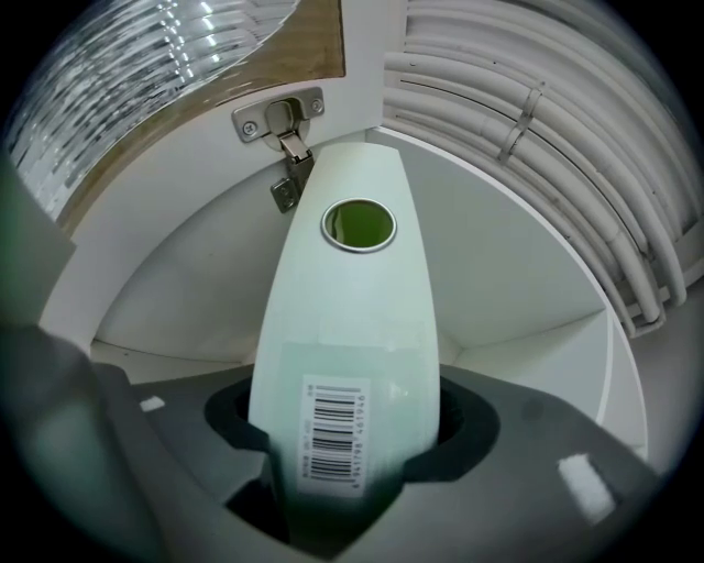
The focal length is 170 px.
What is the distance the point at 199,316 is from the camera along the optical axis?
0.14 metres

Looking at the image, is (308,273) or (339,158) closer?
(308,273)

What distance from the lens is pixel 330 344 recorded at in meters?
0.07

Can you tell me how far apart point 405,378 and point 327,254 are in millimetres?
74

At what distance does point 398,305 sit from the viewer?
0.08 m

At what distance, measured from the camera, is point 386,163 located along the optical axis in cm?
12.2

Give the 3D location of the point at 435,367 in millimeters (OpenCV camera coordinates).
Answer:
(39, 42, 68)

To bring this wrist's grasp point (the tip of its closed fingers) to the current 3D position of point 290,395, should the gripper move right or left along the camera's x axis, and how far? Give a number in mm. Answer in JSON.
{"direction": "left", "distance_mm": 19}

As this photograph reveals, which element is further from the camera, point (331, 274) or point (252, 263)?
point (252, 263)

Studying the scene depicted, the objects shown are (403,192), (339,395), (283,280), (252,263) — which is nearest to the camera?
(339,395)

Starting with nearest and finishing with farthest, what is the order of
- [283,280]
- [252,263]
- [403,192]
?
[283,280], [403,192], [252,263]

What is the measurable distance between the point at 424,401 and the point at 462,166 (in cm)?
15.1

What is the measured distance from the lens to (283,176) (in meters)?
0.11

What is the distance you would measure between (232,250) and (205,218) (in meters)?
0.04

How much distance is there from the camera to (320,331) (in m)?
0.07

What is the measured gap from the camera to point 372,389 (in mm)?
63

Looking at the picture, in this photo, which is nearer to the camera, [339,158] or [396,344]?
[396,344]

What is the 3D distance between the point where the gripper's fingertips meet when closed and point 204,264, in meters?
0.14

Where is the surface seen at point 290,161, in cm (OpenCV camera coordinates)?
(-4.3, -8.5, 10.0)

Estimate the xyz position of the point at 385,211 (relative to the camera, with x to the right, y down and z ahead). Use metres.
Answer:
(0.021, -0.043, 0.099)

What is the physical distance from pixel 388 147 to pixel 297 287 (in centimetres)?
14.8

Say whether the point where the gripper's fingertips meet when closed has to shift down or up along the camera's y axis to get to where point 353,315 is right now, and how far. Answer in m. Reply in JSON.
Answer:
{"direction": "up", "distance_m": 0.036}

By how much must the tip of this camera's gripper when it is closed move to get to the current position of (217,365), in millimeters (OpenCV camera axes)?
(-214, 89, 105)

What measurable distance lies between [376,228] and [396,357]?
71 mm

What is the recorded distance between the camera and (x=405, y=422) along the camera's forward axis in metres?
0.06

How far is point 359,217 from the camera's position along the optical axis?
0.10m

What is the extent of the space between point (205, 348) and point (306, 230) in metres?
0.22
